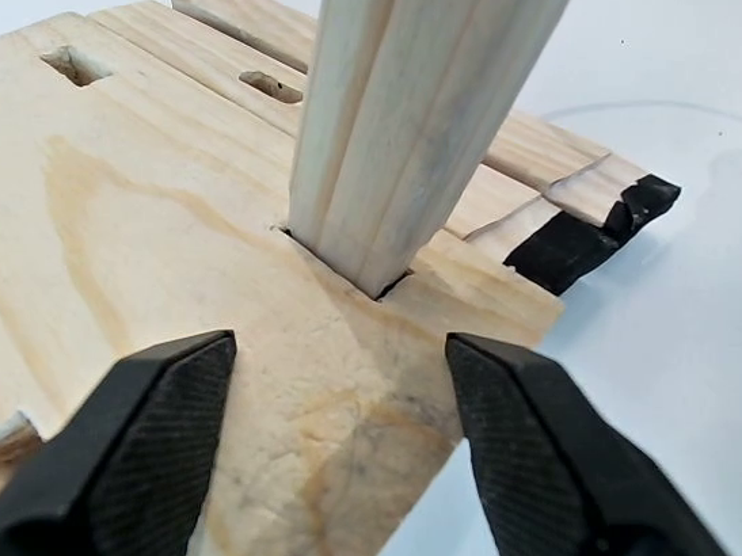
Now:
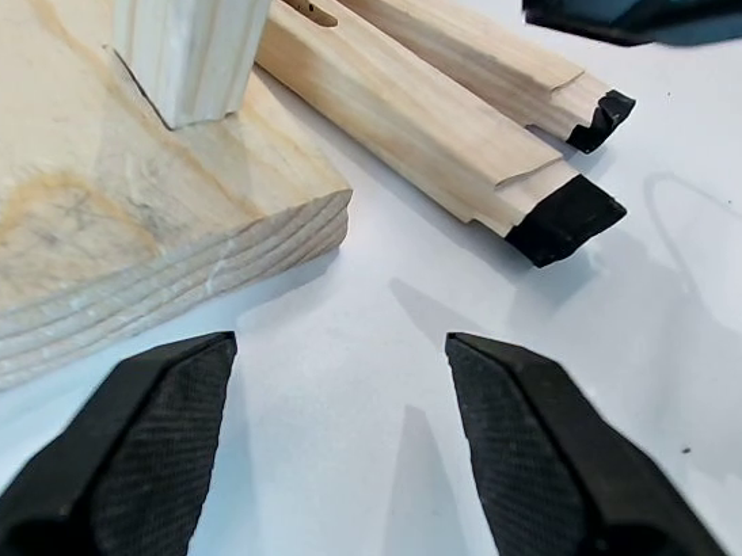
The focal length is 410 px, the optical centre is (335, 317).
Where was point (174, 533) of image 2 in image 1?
on the gripper
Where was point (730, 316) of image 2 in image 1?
out of view
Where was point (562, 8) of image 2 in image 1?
moved
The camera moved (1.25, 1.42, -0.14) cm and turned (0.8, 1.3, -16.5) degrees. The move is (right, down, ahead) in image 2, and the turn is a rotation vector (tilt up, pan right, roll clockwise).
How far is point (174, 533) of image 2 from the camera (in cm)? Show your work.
In image 1: it moves with the camera, so can't triangulate
Depth ≈ 6.8 cm
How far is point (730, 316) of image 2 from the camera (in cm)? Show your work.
In image 1: out of view, so can't triangulate
Depth ≈ 14.7 cm
